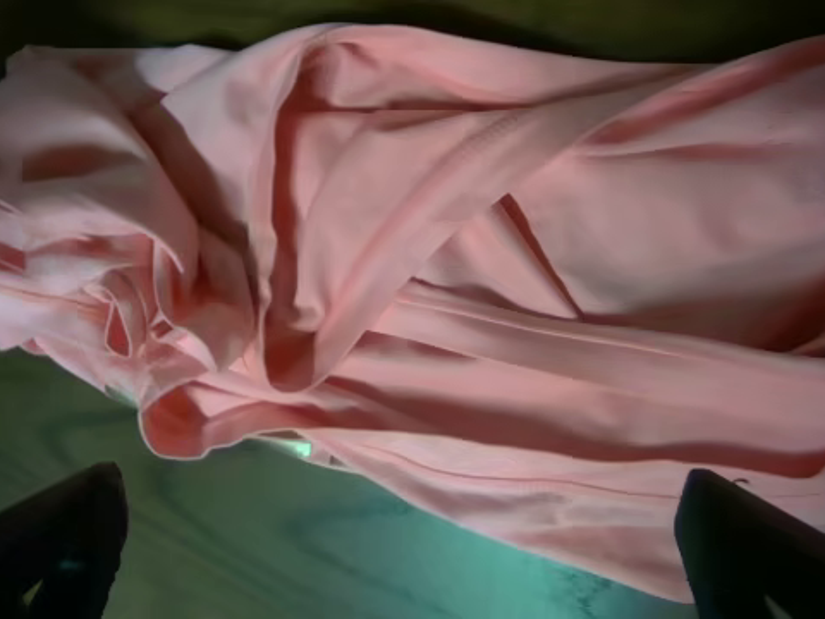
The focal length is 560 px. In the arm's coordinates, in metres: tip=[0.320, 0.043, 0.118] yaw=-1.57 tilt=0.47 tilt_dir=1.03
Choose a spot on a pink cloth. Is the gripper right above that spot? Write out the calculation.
Pink cloth: at (497, 263)
Where the gripper would land: (533, 350)
Offset right in the image ≈ -0.015 m
Offset up in the image ≈ 0.029 m
Image right, in the arm's axes = (cos(yaw), sin(yaw)) = (cos(-1.57), sin(-1.57)) = (0.001, -1.000)
Image up, in the arm's axes = (-sin(yaw), cos(yaw)) = (1.000, 0.001)
Move = offset right × image right + offset up × image up = -0.015 × (0.001, -1.000) + 0.029 × (1.000, 0.001) = (0.029, 0.015) m
New position = tip + move = (0.320, 0.043) + (0.029, 0.015) = (0.349, 0.058) m
Length of the move = √(0.029² + 0.015²) = 0.033 m
Lined up (within 0.02 m)? 0.033 ≥ 0.02, so no
